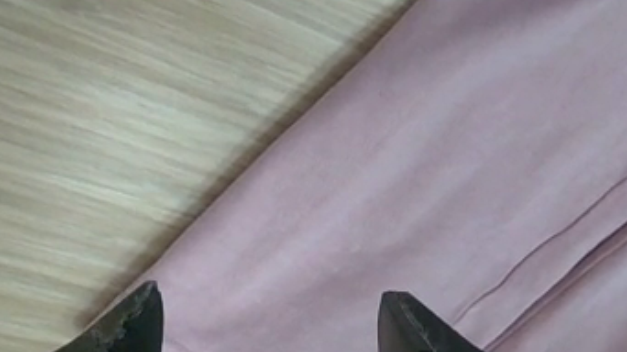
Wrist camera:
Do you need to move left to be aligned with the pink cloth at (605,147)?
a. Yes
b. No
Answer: b.
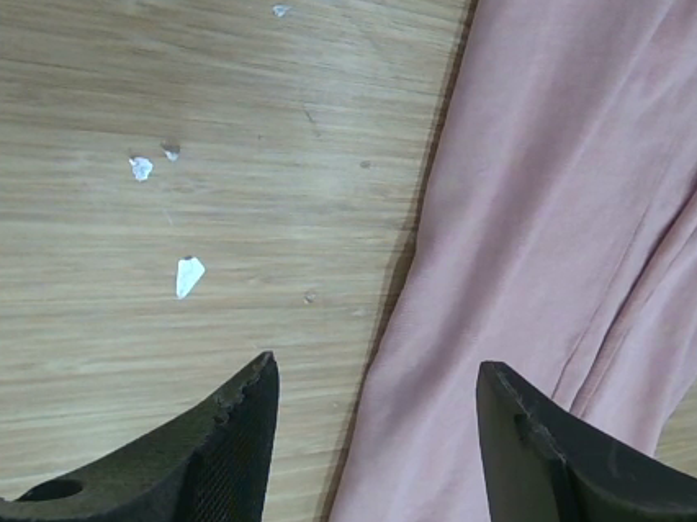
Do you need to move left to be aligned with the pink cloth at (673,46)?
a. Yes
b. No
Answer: b.
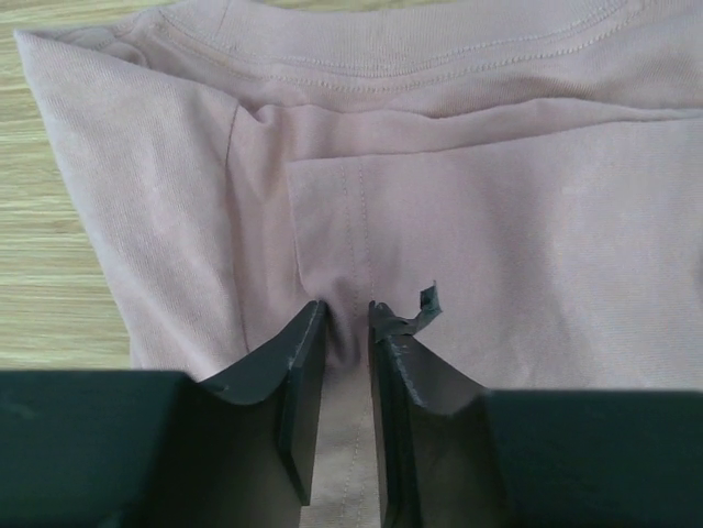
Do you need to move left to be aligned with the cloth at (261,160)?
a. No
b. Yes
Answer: b.
